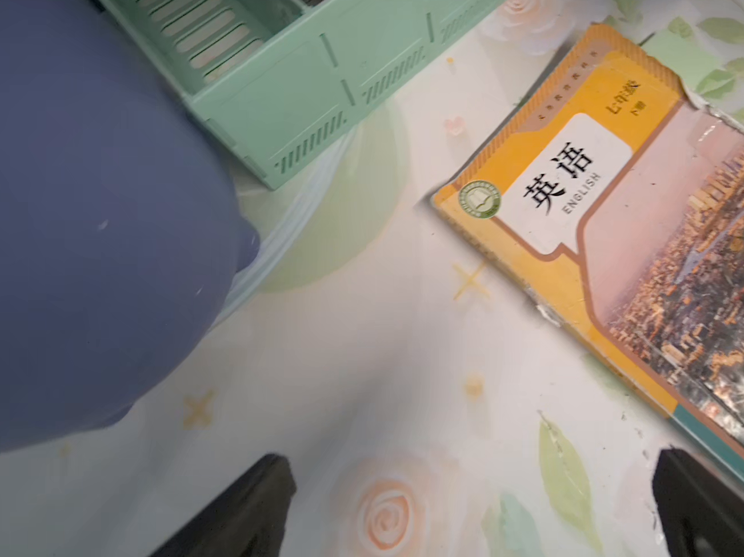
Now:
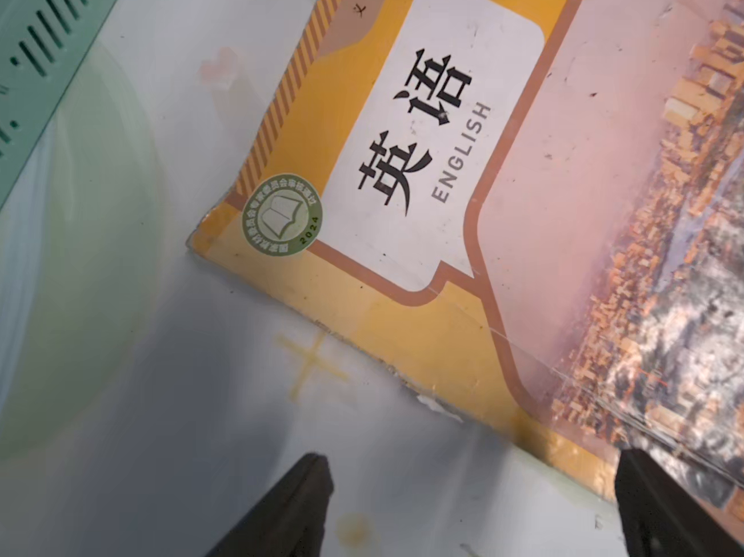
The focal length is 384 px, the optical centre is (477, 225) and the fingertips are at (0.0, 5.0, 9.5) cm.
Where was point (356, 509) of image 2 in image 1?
[479, 373]
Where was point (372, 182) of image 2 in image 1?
[531, 195]
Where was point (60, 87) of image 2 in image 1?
[368, 111]
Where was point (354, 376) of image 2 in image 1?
[493, 296]
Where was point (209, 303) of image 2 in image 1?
[418, 236]
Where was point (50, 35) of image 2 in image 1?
[381, 87]
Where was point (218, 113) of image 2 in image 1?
[448, 145]
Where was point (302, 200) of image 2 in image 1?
[490, 194]
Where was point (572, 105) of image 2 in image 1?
[642, 186]
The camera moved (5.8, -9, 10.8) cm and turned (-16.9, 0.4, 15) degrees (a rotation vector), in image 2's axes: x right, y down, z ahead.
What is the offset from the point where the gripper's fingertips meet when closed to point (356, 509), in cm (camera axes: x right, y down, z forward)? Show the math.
Match in image 1: (479, 373)
Lens distortion: small
Corrected for the turn = (479, 373) rotated by (16.9, -0.4, -15) degrees = (498, 249)
Parallax in y = 249 - 509 = -260 px
Pixels from centre = 249 - 225 = 24 px
Depth = (focal length * move down - pixels from centre * move ahead) / parallax = (384 * (-9) - 24 * 10.8) / (-260) = (-3456 - 259.2) / (-260) = -3715.2 / (-260) = 14.3 cm
Right of the camera: about -4.5 cm
Down from the camera: about 9.9 cm
Offset = (right, down, depth) - fingertips = (-4.5, 9.9, 14.3) - (0.0, 5.0, 9.5) = (-4.5, 4.9, 4.8) cm
Between the fingers? no
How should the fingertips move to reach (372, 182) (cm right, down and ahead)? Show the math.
Match in image 1: (531, 195)
Lens distortion: small
Corrected for the turn = (531, 195) rotated by (16.9, -0.4, -15) degrees = (506, 62)
Parallax in x = 506 - 372 = 134 px
Pixels from centre = 506 - 477 = 29 px
Depth = (focal length * move right - pixels from centre * move ahead) / parallax = (384 * 5.8 - 29 * 10.8) / 134 = (2227.2 - 313.2) / 134 = 1914 / 134 = 14.3 cm
Right of the camera = (x - centre x) * depth / focal length = (372 - 477) * 14.3 / 384 = -3.9 cm
Down from the camera = (y - centre y) * depth / focal length = (182 - 225) * 14.3 / 384 = -1.6 cm
Offset = (right, down, depth) - fingertips = (-3.9, -1.6, 14.3) - (0.0, 5.0, 9.5) = (-3.9, -6.6, 4.8) cm
Between the fingers? no
